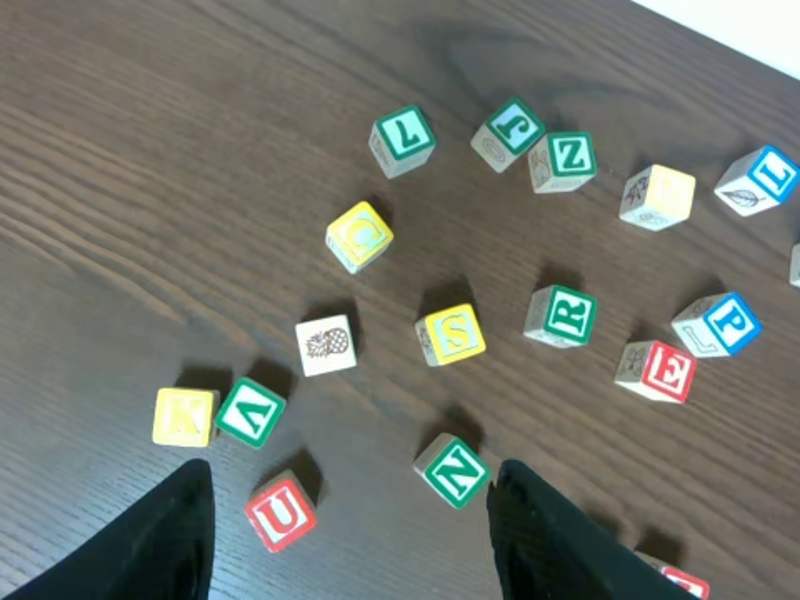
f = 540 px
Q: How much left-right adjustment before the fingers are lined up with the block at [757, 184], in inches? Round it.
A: Maybe 11 inches to the right.
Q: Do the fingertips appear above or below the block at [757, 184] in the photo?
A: The fingertips appear below the block at [757, 184] in the photo.
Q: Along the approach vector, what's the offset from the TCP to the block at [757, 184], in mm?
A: Roughly 278 millimeters.
